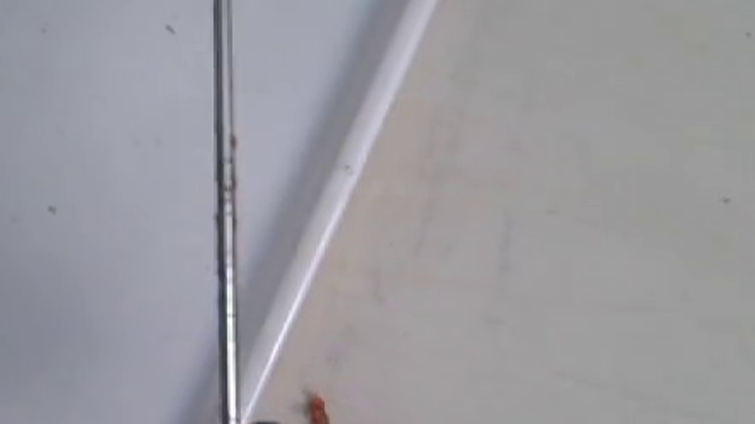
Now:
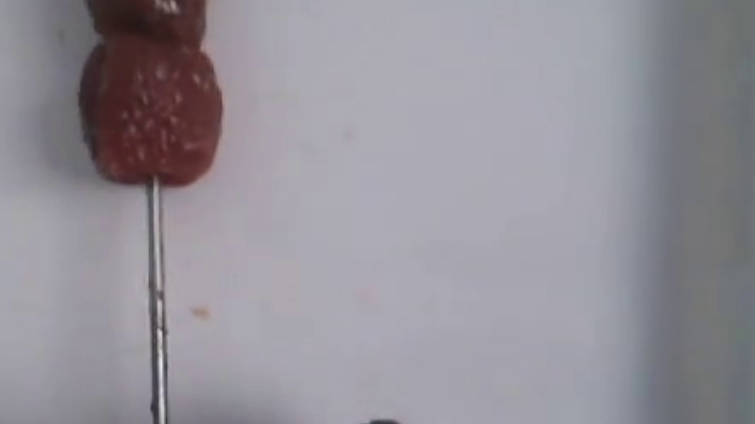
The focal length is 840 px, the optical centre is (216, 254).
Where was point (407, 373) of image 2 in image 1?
[132, 280]
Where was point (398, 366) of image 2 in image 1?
[130, 275]
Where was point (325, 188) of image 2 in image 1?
[135, 168]
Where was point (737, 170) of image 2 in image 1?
[305, 226]
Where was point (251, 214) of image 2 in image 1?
[95, 168]
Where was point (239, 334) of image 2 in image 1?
[64, 231]
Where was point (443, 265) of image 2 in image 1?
[171, 229]
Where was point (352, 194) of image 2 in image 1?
[146, 175]
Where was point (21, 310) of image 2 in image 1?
out of view
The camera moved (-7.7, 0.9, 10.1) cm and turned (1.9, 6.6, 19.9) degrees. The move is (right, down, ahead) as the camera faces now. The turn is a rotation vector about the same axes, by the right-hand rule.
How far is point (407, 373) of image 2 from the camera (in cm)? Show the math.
In image 1: (132, 280)
Lens distortion: small
Without the rotation = (132, 280) rotated by (-1.9, -6.6, -19.9) degrees = (53, 353)
Shift in x = 53 - 407 = -354 px
Pixels from centre = 53 - 216 = -163 px
Depth = (focal length * move right - pixels from centre * move ahead) / shift = (840 * (-7.7) - (-163) * 10.1) / (-354) = (-6468 - (-1646.3)) / (-354) = -4821.7 / (-354) = 13.6 cm
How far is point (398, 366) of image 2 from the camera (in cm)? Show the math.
In image 1: (130, 275)
Lens distortion: small
Without the rotation = (130, 275) rotated by (-1.9, -6.6, -19.9) degrees = (50, 348)
Shift in x = 50 - 398 = -348 px
Pixels from centre = 50 - 216 = -166 px
Depth = (focal length * move right - pixels from centre * move ahead) / shift = (840 * (-7.7) - (-166) * 10.1) / (-348) = (-6468 - (-1676.6)) / (-348) = -4791.4 / (-348) = 13.8 cm
